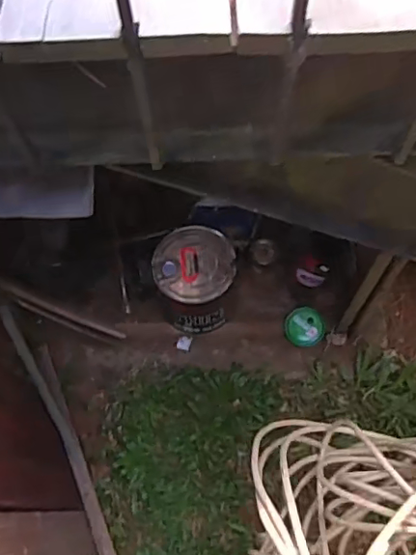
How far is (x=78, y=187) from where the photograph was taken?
2.026 ft

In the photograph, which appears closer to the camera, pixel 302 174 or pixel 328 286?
pixel 302 174

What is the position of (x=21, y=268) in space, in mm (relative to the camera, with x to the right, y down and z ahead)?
(-399, -18, 1183)

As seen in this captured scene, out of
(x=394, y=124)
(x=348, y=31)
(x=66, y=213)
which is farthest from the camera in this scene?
(x=66, y=213)

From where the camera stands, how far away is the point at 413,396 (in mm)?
1249

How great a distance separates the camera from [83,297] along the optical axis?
4.261 ft

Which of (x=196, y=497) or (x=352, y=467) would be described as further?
(x=196, y=497)

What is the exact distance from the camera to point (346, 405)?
1.276m

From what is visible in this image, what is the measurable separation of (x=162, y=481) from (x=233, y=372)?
0.964ft

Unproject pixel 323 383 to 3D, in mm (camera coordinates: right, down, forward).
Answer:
(271, 249, 1311)

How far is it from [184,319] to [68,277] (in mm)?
289

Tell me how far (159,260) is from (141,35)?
0.817m

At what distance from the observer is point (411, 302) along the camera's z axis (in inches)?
54.96

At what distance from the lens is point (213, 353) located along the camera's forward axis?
1.347 m

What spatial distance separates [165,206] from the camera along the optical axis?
1.418m

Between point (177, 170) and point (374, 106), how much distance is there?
212 millimetres

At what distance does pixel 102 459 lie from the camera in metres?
1.288

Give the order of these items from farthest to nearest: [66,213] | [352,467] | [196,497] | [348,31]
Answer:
[196,497], [352,467], [66,213], [348,31]

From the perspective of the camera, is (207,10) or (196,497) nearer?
(207,10)

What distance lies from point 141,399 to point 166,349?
13.0 cm

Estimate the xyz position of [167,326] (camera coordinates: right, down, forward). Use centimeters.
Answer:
(-10.0, 12.2, 136.7)

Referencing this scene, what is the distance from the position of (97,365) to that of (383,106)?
1.003m

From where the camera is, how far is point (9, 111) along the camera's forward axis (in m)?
0.488
